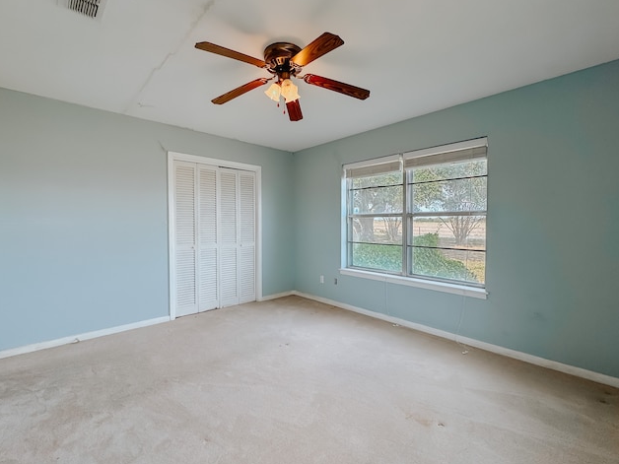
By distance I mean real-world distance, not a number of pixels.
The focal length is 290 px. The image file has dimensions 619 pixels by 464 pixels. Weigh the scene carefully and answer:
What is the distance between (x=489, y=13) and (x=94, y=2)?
2.27 metres

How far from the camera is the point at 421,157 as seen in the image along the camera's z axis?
335 centimetres

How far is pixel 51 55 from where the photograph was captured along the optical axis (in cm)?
217

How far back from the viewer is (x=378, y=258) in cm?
392

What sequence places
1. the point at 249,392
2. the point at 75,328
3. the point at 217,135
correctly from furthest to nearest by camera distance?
the point at 217,135 > the point at 75,328 > the point at 249,392

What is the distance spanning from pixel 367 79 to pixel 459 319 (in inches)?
99.4

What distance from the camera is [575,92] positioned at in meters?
2.37

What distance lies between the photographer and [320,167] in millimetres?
4512

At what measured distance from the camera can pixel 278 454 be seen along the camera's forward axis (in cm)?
158

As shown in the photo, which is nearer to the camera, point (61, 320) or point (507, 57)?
point (507, 57)

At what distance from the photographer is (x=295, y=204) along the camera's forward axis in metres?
4.98

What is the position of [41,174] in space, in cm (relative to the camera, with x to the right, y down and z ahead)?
(-263, -56, 289)

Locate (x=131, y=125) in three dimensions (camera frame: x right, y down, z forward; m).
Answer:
(-2.05, -1.23, 3.39)

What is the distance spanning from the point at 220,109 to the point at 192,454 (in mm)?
2983

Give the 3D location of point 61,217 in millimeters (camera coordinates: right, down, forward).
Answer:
(-2528, -152, 2992)

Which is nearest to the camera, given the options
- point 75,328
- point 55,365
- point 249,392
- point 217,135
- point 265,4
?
point 265,4

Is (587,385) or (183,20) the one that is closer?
(183,20)

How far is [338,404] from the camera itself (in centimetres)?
201

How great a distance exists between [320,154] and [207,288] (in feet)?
8.49

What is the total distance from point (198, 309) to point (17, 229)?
6.77 ft

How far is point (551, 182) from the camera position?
2.50 m

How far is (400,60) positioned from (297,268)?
350 centimetres

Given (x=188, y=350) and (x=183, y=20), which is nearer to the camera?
(x=183, y=20)
